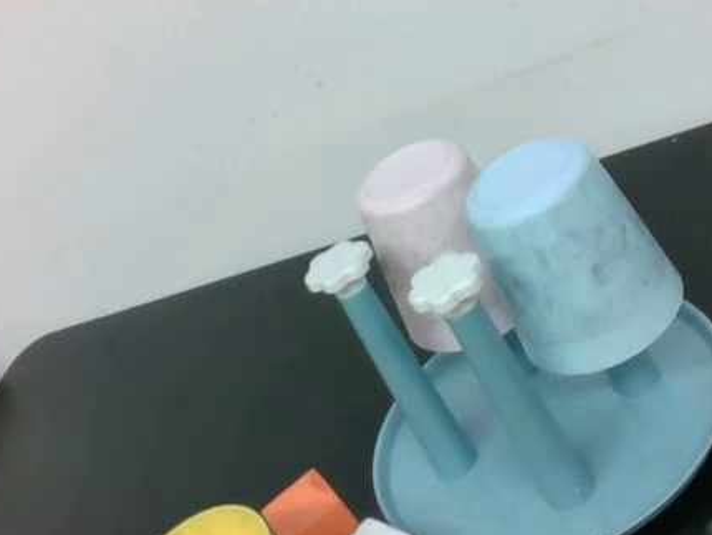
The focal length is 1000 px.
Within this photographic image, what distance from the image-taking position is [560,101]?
0.584 meters

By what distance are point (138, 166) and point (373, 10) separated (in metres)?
0.220

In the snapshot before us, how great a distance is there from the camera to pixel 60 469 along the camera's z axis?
0.640 metres

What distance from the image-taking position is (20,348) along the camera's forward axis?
2.861 ft

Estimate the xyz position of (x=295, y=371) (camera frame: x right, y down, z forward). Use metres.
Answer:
(-0.035, 0.061, 0.583)

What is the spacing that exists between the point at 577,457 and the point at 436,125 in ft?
0.893

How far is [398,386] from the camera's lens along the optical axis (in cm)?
42.0

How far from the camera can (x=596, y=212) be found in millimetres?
356

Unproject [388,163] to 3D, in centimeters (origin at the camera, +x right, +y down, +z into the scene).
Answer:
(1.4, -4.5, 43.1)

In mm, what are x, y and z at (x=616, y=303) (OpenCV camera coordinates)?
(96, 13, 367)

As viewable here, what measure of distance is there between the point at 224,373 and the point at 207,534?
0.231 metres

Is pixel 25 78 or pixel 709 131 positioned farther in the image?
pixel 25 78

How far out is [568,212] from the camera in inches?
13.80

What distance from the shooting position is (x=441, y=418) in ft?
1.415

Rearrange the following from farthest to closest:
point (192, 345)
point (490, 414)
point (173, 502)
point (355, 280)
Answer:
point (192, 345) > point (173, 502) > point (490, 414) > point (355, 280)

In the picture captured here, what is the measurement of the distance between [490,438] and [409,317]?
0.072 meters

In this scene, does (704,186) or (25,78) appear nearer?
(704,186)

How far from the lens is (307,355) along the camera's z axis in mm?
590

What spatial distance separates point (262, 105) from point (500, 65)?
156 mm

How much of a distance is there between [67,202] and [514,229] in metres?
0.479

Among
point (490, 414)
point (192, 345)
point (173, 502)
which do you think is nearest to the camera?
point (490, 414)

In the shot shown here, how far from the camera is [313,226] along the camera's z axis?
69.4 cm

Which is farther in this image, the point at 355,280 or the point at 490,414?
the point at 490,414
